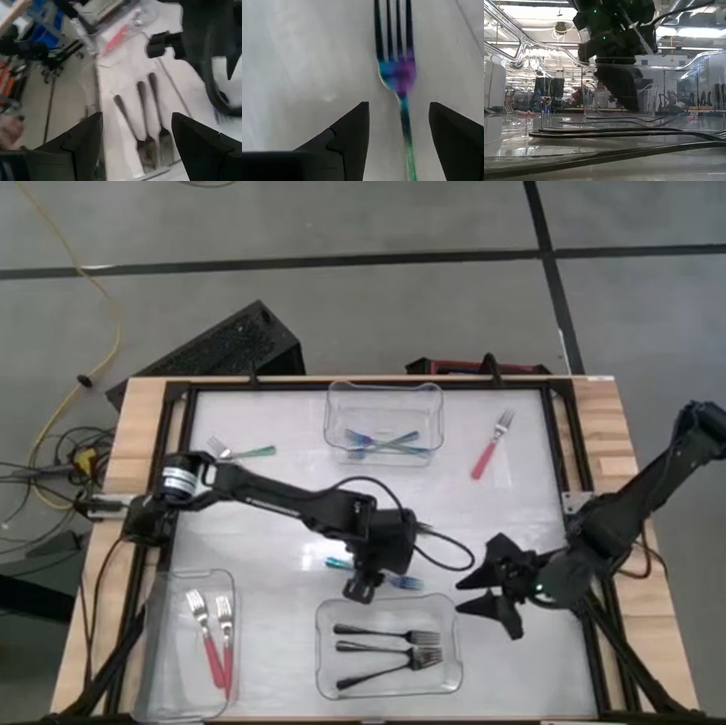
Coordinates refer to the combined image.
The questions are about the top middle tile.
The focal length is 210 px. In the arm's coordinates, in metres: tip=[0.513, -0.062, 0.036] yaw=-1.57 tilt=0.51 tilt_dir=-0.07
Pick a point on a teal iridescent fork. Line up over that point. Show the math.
Teal iridescent fork: at (395, 70)
Spot straight below the gripper: (393, 110)
Error right in the image ≈ 0.002 m
Error up in the image ≈ 0.027 m
Image right, in the arm's axes = (cos(yaw), sin(yaw)) = (cos(-1.57), sin(-1.57)) = (0.001, -1.000)
Image up, in the arm's axes = (-sin(yaw), cos(yaw)) = (1.000, 0.001)
Move = error right × image right + error up × image up = 0.002 × (0.001, -1.000) + 0.027 × (1.000, 0.001) = (0.027, -0.002) m
Target = tip + move = (0.513, -0.062) + (0.027, -0.002) = (0.540, -0.064) m
Length of the move = √(0.027² + (-0.002)²) = 0.027 m
Lined up already (within 0.02 m)? 0.027 ≥ 0.02, so no
